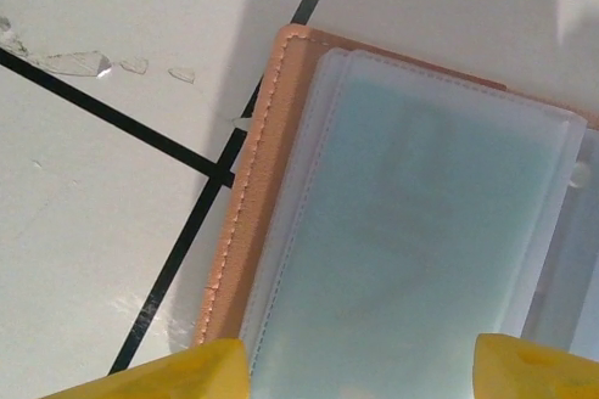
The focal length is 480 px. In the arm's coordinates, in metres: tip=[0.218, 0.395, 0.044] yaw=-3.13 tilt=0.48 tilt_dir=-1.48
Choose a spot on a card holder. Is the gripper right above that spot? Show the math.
Card holder: at (241, 256)
Going straight down, the gripper lands at: (361, 328)
Error right in the image ~ -0.031 m
Error up in the image ~ 0.017 m
Image right, in the arm's axes = (cos(yaw), sin(yaw)) = (cos(-3.13), sin(-3.13)) = (-1.000, -0.012)
Image up, in the arm's axes = (-sin(yaw), cos(yaw)) = (0.012, -1.000)
Move = error right * image right + error up * image up = -0.031 * (-1.000, -0.012) + 0.017 * (0.012, -1.000) = (0.031, -0.017) m
Goal = tip + move = (0.218, 0.395) + (0.031, -0.017) = (0.249, 0.378) m
Distance to move = sqrt(0.031**2 + (-0.017)**2) = 0.035 m
Lined up (within 0.02 m)? 0.035 >= 0.02, so no
